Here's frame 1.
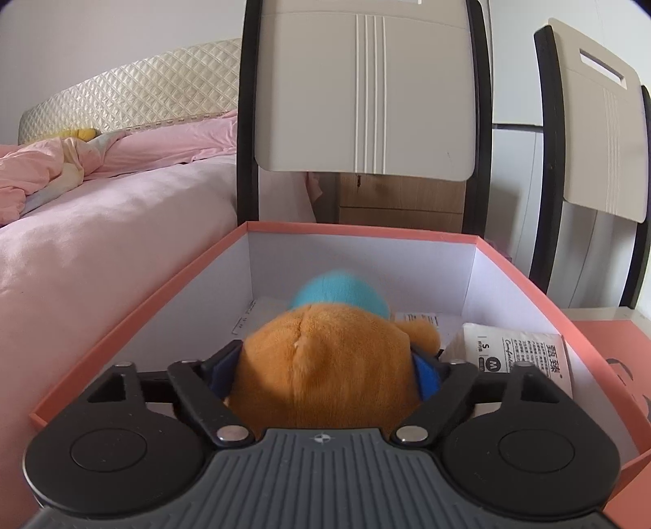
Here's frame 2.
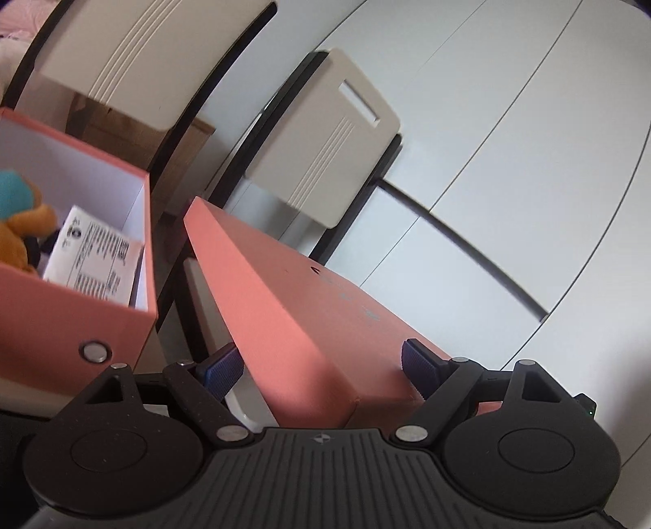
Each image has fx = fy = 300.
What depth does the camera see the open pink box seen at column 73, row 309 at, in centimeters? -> roughly 14.0 cm
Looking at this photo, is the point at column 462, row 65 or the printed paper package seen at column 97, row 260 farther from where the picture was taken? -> the point at column 462, row 65
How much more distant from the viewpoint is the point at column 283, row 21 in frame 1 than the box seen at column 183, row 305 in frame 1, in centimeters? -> roughly 7.0 cm
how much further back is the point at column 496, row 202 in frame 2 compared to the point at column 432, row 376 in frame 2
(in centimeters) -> roughly 43.6 cm
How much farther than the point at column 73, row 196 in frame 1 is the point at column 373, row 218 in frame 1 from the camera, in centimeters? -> roughly 43.2 cm
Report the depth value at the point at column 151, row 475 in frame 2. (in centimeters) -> roughly 4.2 cm
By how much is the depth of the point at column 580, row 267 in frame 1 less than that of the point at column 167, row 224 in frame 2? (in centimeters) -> 67.4 cm
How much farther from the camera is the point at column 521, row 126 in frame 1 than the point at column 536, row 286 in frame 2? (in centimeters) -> 37.9 cm
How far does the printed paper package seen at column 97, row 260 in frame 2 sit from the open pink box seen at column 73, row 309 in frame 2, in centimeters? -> roughly 8.2 cm
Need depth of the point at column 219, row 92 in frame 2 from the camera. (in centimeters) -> roughly 110.7 cm
